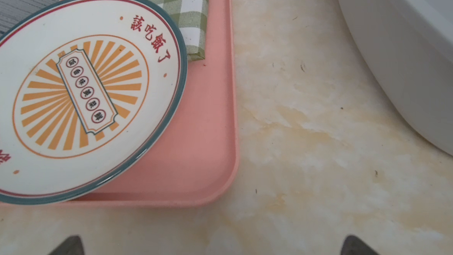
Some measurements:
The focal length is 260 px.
What sign is the plate at 68,99's horizontal offset from centre if leftward counts as positive, positive or negative?
A) negative
B) positive
Answer: B
Pushing it toward the image centre, which direction does the plate at 68,99 go: left or right?
A) left
B) right
Answer: B
